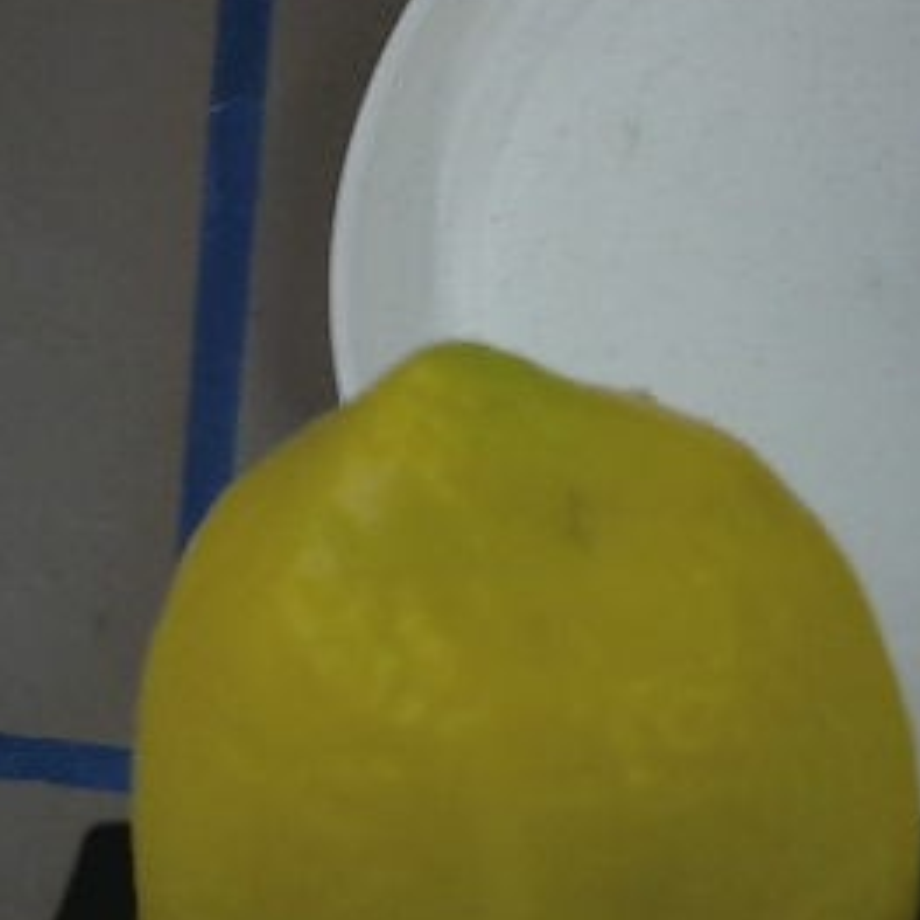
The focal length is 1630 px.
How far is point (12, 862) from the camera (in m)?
0.332
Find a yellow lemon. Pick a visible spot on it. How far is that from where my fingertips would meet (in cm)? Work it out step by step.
Where the fingertips would meet: pixel (504, 897), depth ≈ 16.0 cm
Yellow lemon: pixel (529, 816), depth ≈ 12.4 cm
Forward = object depth − fingertip depth = 12.4 − 16.0 = -3.6 cm
Right of the fingertips ≈ -0.1 cm
Down from the fingertips ≈ -1.9 cm
Total distance = √(forward² + right² + down²) = √((-3.6)² + (-0.1)² + (-1.9)²) = 4.1 cm
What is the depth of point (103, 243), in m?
0.304
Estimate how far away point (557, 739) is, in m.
0.125
